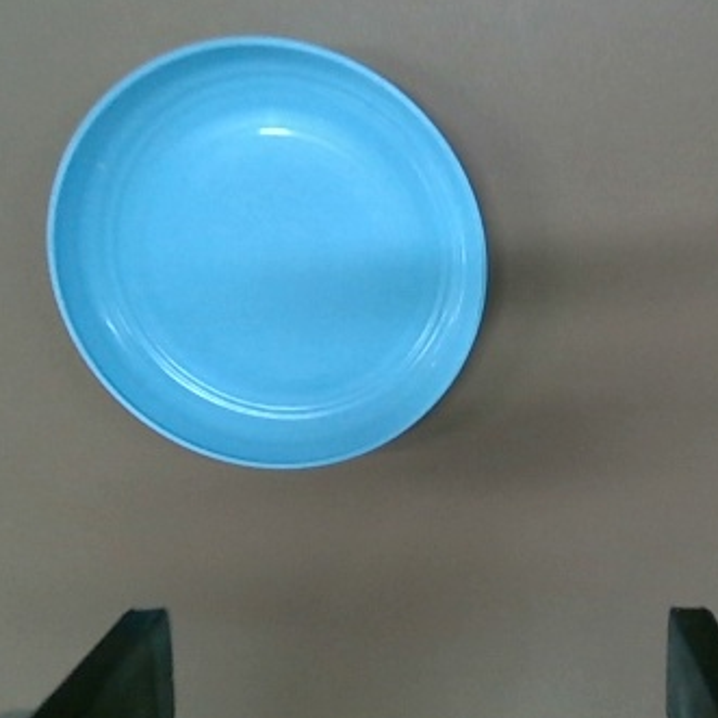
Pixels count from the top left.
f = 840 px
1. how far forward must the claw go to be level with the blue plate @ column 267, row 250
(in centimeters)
23.6 cm.
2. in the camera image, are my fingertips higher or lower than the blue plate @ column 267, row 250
Lower.
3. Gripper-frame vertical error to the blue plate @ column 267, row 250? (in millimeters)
Up by 69 mm.
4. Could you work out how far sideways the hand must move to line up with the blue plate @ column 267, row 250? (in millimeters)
Left by 87 mm.
